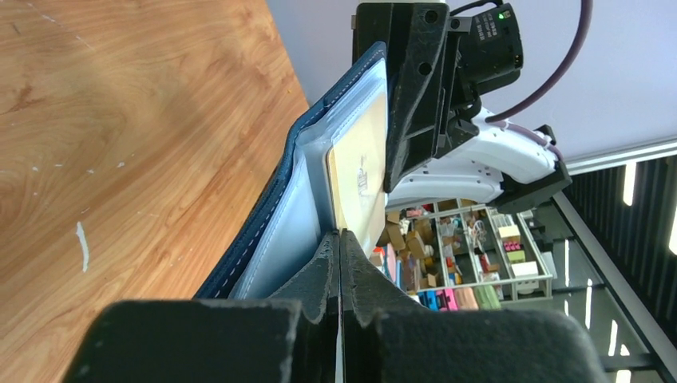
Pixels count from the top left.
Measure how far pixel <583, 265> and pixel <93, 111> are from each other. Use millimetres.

Around 5179 millimetres

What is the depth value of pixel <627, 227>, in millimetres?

Around 3753 millimetres

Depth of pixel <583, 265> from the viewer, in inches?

Around 167.3 inches

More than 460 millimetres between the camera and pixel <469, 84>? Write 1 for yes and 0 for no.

0

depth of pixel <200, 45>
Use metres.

Around 0.407 metres

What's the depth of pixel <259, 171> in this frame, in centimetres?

Around 47.8 centimetres

